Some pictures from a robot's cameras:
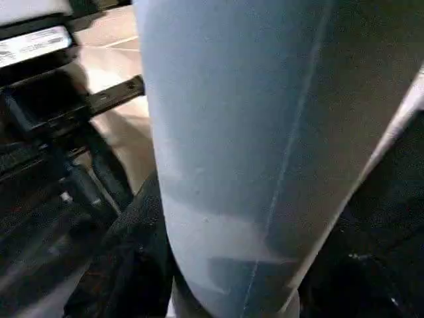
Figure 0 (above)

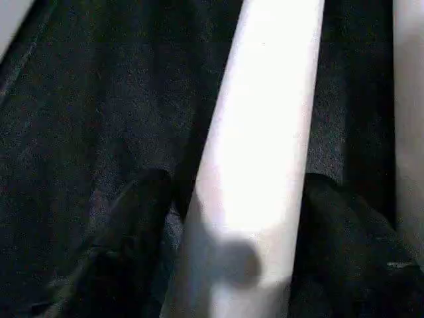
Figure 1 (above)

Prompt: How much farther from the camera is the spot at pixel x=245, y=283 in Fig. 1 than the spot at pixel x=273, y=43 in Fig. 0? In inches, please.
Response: 1.4 inches

